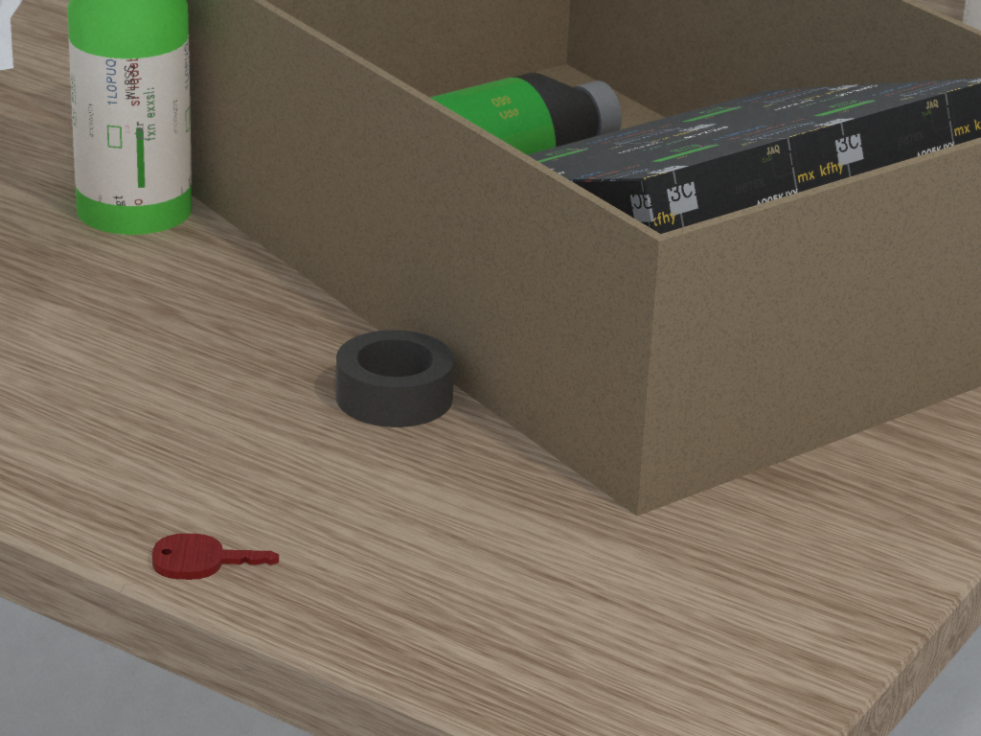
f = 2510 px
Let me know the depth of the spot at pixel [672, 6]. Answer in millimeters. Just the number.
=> 1290
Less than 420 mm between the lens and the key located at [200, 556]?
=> nope
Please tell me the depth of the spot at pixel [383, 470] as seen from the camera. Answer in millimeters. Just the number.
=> 1006
